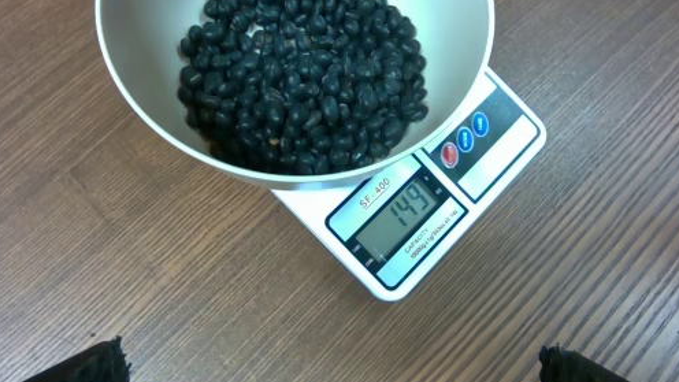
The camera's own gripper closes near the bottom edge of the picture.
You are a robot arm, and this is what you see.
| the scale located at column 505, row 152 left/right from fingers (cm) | right: 9.9 |
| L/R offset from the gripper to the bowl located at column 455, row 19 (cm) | right: 5.6 |
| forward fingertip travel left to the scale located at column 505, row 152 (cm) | 19.1 |
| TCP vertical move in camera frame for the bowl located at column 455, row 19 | up |
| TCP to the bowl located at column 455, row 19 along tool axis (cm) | 17.1 |
